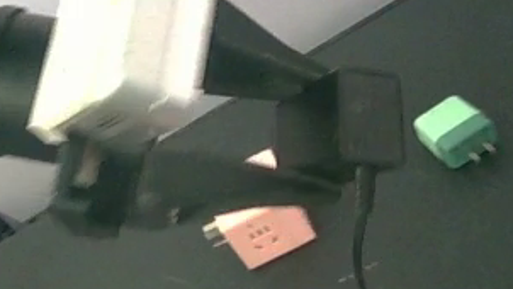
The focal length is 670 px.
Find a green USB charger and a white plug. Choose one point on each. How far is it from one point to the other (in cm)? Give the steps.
Green USB charger: at (454, 128), depth ≈ 49.5 cm
White plug: at (121, 72), depth ≈ 16.4 cm
Difference across the image ≈ 21.7 cm
Depth difference = 49.5 − 16.4 = 33.1 cm
Distance = √(difference across the image² + depth difference²) = √(21.7² + 33.1²) = 39.6 cm
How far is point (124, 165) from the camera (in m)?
0.22
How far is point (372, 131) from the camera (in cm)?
22.7
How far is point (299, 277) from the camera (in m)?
0.51
